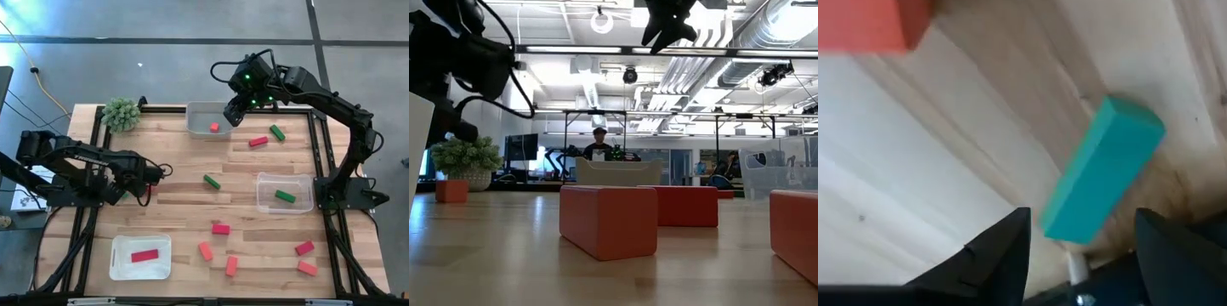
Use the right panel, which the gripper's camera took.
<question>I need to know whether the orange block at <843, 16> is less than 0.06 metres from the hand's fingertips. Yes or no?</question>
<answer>no</answer>
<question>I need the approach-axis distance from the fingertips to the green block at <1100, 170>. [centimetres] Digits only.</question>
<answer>2.6</answer>
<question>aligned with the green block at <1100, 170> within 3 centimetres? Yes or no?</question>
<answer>yes</answer>
